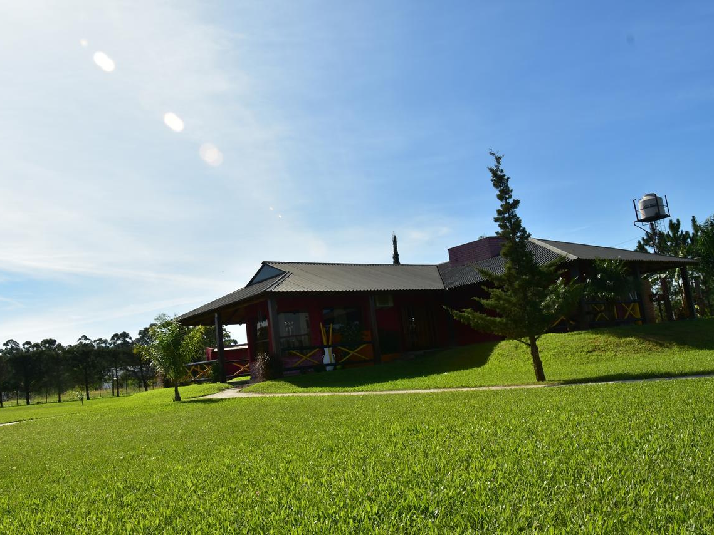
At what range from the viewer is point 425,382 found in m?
15.5

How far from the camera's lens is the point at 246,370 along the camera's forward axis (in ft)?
86.0

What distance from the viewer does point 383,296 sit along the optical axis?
26611mm

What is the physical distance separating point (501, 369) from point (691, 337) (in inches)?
294

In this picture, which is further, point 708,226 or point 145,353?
point 708,226

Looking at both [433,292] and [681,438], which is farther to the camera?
[433,292]

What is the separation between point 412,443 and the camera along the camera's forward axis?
5.70 meters

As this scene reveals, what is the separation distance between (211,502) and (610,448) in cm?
371

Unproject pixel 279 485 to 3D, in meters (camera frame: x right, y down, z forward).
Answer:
(-0.71, 1.99, 4.43)

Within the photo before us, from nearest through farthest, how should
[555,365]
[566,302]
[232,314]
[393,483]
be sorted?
[393,483] < [566,302] < [555,365] < [232,314]

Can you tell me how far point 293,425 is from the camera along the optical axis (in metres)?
8.15

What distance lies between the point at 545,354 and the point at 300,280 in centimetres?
1103

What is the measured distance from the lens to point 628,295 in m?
24.2

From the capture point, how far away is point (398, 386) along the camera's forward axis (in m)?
15.3

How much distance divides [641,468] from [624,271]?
73.7 ft

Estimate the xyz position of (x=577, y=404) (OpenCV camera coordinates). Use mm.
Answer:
(3403, 2120, 7613)

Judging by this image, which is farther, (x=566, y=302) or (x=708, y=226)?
(x=708, y=226)

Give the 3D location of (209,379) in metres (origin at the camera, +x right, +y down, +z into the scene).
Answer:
(-7.95, 6.04, 26.03)

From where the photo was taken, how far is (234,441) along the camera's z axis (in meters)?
7.05

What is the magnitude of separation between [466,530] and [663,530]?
3.75 ft

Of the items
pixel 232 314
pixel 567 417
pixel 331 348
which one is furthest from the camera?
pixel 232 314

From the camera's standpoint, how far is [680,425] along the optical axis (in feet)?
17.8

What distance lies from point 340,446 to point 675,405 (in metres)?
4.55
